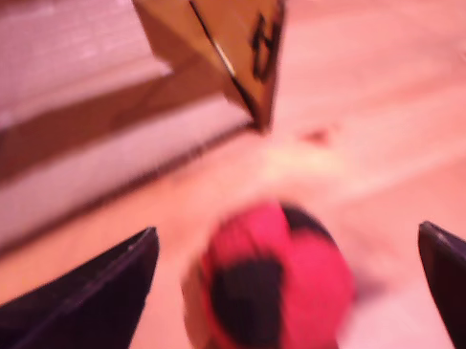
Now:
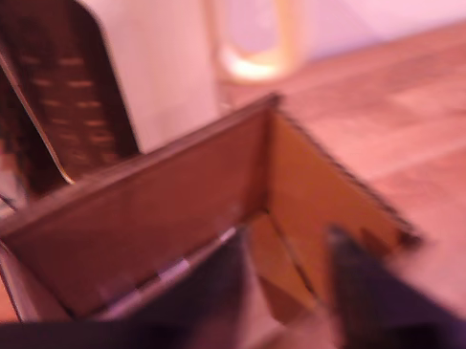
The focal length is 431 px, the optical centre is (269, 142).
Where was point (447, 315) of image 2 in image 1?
on the gripper
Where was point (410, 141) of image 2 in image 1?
out of view
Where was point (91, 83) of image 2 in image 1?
out of view
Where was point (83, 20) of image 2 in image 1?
out of view
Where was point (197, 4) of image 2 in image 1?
out of view
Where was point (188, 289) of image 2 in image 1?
on the gripper
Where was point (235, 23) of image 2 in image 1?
out of view
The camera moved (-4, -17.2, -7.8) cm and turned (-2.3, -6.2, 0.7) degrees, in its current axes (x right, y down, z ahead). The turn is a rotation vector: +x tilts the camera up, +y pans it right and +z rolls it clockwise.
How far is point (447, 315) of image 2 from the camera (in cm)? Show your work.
In image 1: it moves with the camera, so can't triangulate
Depth by eye ≈ 8.0 cm
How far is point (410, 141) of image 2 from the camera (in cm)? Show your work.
In image 1: out of view, so can't triangulate
Depth by eye ≈ 44.0 cm
